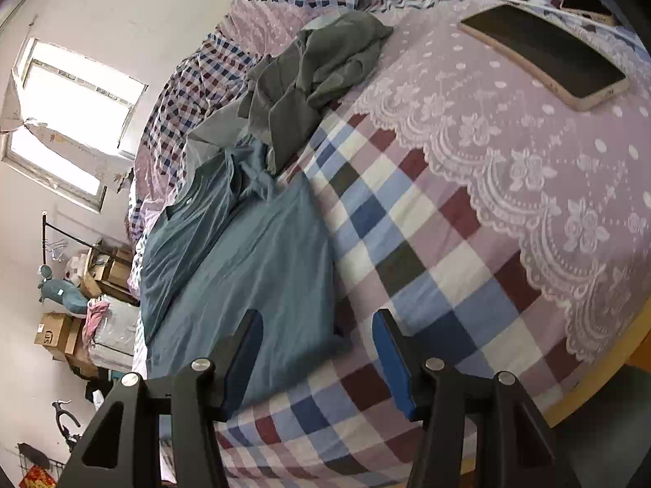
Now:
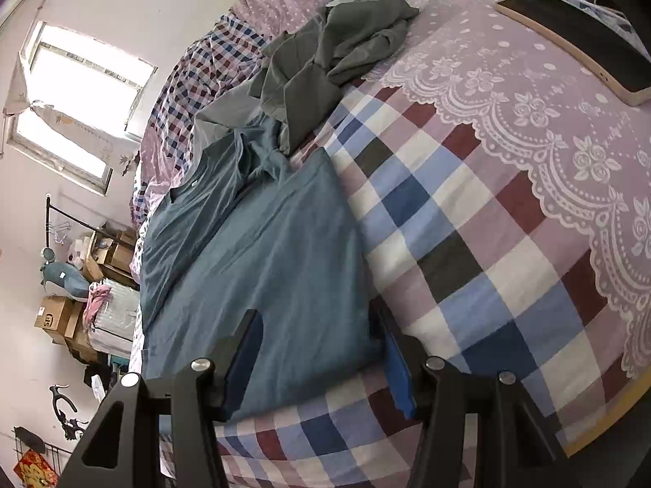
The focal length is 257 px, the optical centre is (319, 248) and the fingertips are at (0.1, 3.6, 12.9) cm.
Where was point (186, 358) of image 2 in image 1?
[187, 362]
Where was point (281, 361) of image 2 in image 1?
[272, 353]
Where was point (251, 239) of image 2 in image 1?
[245, 252]
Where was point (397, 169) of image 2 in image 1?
[362, 190]
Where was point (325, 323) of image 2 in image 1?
[305, 318]
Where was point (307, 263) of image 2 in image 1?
[291, 271]
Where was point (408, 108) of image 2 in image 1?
[374, 134]
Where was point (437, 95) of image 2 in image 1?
[397, 121]
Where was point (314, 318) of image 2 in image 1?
[297, 315]
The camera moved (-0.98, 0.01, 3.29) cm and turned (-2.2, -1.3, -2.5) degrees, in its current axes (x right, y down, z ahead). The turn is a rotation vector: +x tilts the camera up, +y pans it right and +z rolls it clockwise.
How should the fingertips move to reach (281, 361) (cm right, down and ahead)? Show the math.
In image 1: (272, 353)
Lens distortion: small
Corrected for the turn = (272, 353) rotated by (2.2, 1.3, 2.5) degrees = (274, 339)
Shift in y = 339 - 361 = -22 px
Pixels from centre = 339 - 248 = 91 px
Depth = (focal length · move down - pixels from centre · move ahead) / shift = (257 · 0.01 - 91 · 3.29) / (-22) = (2.57 - 299.39) / (-22) = -296.82 / (-22) = 13.5 cm
Right of the camera ≈ -2.1 cm
Down from the camera ≈ 6.4 cm
Offset = (right, down, depth) - fingertips = (-2.1, 6.4, 13.5) - (0.1, 3.6, 12.9) = (-2.2, 2.8, 0.6) cm
Would closing now pinch that exact spot? no
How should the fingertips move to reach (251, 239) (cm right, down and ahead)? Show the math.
In image 1: (245, 252)
Lens distortion: small
Corrected for the turn = (245, 252) rotated by (2.2, 1.3, 2.5) degrees = (251, 239)
Shift in x = 251 - 251 = 0 px, too small to triangulate
Depth ≈ 22.6 cm
Right of the camera ≈ -6.1 cm
Down from the camera ≈ -0.9 cm
Offset = (right, down, depth) - fingertips = (-6.1, -0.9, 22.6) - (0.1, 3.6, 12.9) = (-6.2, -4.5, 9.7) cm
Would closing now pinch that exact spot? no
